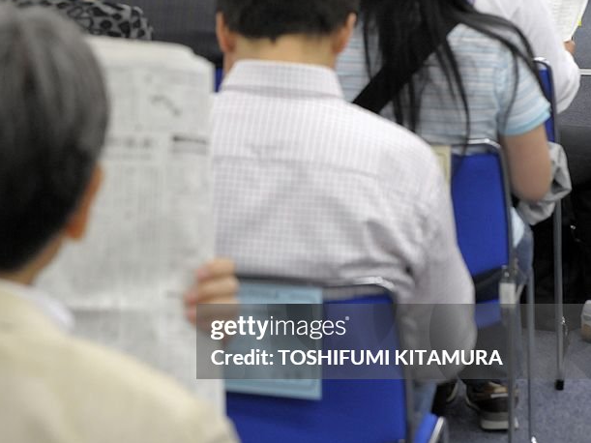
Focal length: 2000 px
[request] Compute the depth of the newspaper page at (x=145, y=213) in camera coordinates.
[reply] 91.9 inches
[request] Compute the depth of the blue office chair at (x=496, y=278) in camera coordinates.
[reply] 120.9 inches
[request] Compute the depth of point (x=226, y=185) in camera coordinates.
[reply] 104.5 inches
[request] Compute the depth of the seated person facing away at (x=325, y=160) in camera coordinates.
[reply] 103.7 inches
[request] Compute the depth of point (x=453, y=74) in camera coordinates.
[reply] 118.6 inches
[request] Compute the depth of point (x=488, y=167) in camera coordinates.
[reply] 117.4 inches
